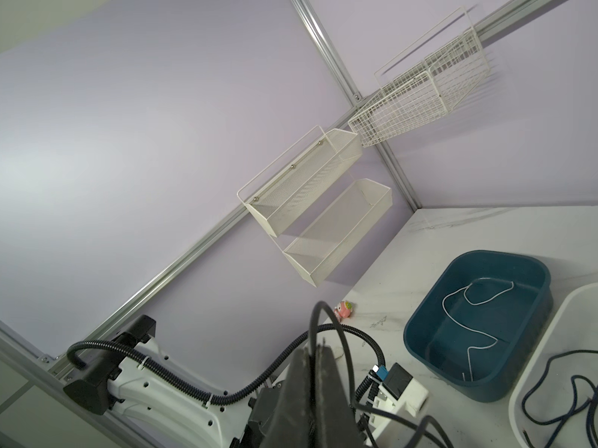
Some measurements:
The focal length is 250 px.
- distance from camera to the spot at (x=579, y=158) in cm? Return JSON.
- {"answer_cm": 46.8}
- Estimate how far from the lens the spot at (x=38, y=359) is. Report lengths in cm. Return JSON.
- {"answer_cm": 56.3}
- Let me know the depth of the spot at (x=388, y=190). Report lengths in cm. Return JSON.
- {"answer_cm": 68.5}
